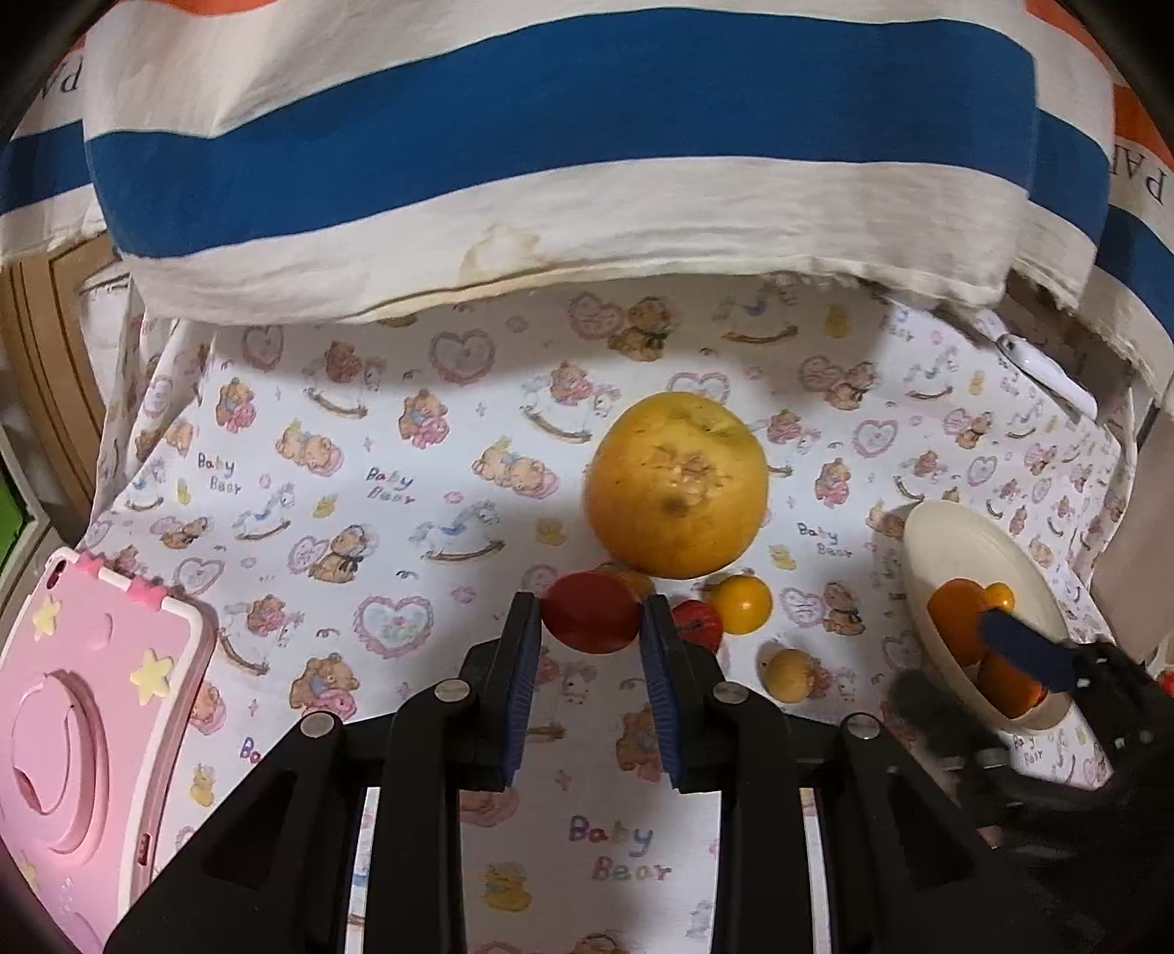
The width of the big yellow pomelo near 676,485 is 8.2 cm.
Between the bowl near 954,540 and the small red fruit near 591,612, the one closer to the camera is the small red fruit.
